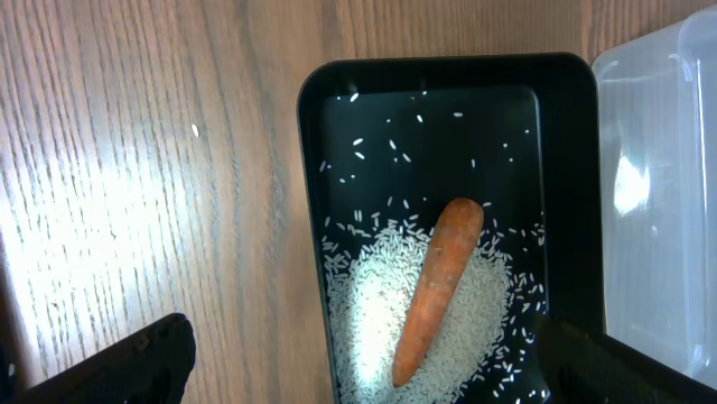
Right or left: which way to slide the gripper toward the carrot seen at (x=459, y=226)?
Right.
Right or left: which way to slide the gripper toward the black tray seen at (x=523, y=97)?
Right.
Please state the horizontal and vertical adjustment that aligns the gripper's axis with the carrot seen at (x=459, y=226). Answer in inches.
Right by 2.4 inches / down by 1.5 inches.
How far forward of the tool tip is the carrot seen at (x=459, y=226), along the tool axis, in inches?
4.8 inches.
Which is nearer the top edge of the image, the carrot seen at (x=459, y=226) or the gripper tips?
The carrot seen at (x=459, y=226).
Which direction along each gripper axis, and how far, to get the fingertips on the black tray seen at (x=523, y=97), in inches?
Right by 4.6 inches / up by 1.0 inches / forward by 7.6 inches.
